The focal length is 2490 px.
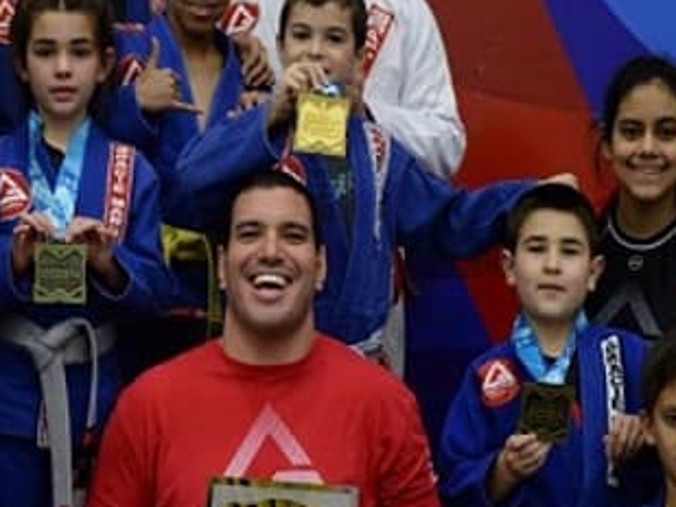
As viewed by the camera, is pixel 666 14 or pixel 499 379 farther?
pixel 666 14

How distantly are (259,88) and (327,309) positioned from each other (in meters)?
0.73

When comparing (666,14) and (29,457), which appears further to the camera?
(666,14)

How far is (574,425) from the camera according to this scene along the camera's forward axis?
18.5ft

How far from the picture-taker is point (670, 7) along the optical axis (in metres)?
7.11

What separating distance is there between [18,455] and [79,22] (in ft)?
3.32

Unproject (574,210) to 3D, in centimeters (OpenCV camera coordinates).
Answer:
(55, -10, 582)

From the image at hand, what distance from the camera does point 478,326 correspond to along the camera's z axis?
22.7ft

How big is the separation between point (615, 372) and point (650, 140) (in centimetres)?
65

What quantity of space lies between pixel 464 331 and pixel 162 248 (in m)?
1.37

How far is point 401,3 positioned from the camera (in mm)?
6614

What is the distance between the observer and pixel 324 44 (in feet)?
19.1

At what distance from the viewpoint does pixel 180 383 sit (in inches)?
209

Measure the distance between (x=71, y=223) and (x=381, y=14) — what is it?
4.31 feet

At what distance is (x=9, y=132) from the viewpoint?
6220 mm

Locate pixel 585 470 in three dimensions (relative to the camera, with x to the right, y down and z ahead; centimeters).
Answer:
(56, 49, 562)

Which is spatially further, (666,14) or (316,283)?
(666,14)

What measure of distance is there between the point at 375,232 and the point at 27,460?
3.16 ft

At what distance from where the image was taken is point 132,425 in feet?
17.3

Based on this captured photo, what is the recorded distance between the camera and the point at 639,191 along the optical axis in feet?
19.9

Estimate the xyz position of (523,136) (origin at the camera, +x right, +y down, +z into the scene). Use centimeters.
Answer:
(52, -33, 701)
